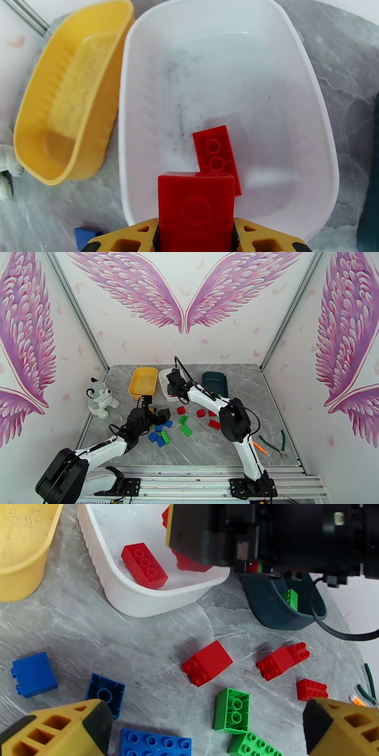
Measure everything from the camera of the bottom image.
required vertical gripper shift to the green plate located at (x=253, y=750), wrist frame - 15.1 centimetres down
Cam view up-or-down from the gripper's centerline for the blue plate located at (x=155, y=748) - Down
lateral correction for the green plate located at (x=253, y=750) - Right
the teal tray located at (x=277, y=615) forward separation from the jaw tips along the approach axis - 23.0 centimetres
